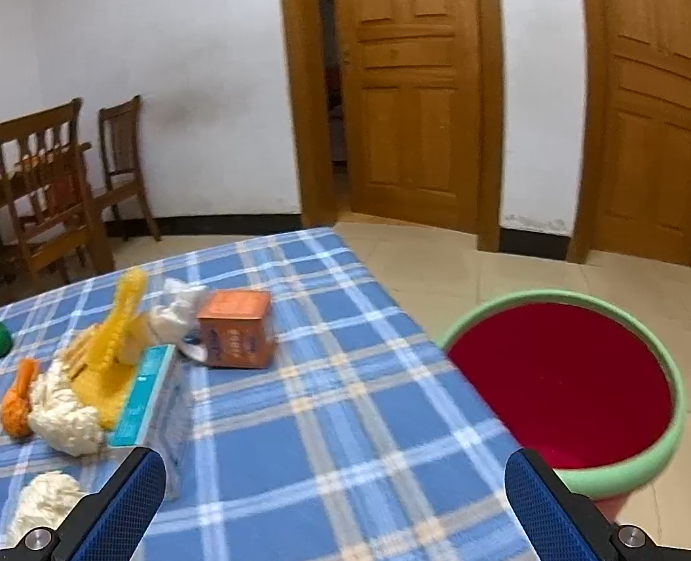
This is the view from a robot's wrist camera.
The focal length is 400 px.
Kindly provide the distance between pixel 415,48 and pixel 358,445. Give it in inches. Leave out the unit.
81.1
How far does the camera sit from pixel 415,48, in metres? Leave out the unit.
1.791
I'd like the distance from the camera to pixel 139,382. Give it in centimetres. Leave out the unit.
20.9
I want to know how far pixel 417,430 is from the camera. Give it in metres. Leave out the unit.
0.226
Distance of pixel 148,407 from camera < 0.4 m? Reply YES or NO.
YES
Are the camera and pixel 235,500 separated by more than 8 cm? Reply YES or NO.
YES
